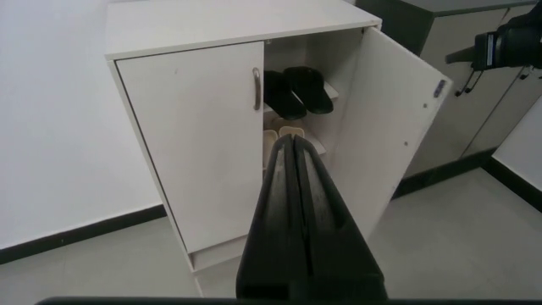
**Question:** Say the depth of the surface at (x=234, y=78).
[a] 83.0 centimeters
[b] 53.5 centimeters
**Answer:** b

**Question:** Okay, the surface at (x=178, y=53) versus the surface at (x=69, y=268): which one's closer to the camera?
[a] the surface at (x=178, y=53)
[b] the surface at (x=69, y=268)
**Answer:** a

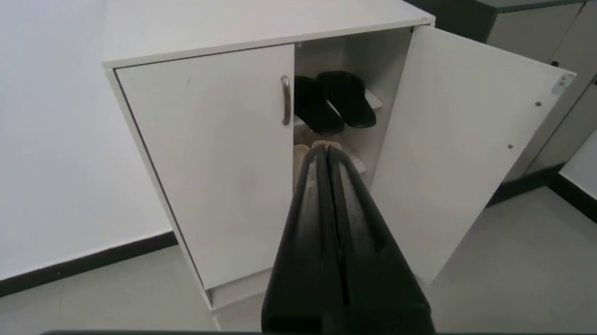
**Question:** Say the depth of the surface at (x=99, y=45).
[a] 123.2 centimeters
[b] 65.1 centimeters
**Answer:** b

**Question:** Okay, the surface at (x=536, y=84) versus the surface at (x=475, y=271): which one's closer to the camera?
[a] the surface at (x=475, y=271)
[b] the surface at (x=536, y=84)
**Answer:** b

